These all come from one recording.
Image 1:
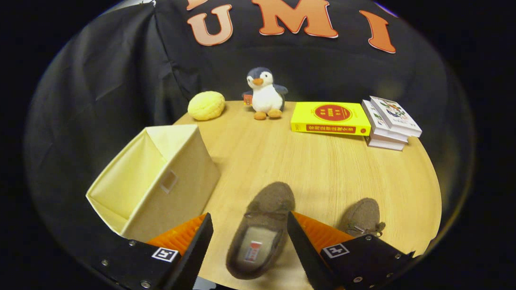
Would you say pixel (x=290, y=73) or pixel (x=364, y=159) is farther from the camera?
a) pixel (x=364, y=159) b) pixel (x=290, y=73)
b)

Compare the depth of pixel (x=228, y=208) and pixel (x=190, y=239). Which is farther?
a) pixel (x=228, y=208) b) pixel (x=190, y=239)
a)

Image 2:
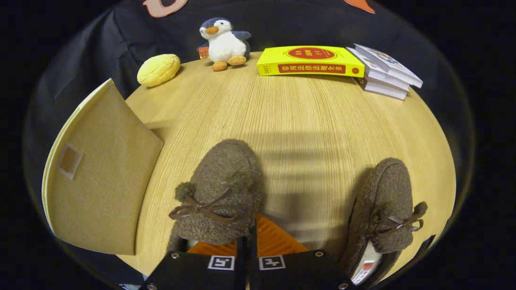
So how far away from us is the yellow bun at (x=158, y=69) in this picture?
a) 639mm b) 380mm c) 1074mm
b)

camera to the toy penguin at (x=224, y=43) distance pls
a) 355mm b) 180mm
a)

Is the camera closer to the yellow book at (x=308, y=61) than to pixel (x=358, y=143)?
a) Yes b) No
b)

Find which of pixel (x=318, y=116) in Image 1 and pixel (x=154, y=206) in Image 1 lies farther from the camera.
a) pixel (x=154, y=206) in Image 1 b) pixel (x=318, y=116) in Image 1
b)

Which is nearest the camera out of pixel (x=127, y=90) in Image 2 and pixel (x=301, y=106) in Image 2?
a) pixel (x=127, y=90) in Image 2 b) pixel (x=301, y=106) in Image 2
b)

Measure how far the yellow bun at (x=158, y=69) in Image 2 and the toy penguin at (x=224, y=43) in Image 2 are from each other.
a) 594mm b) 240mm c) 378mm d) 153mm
b)

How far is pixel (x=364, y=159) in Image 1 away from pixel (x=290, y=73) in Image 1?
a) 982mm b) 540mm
b)

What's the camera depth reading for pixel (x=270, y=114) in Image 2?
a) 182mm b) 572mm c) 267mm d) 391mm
c)

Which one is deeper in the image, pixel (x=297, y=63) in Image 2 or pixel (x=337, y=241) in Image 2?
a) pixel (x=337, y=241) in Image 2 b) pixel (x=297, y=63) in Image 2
b)

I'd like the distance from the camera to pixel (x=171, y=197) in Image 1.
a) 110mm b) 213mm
b)

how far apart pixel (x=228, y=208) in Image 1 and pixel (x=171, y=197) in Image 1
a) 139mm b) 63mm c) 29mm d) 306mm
a)

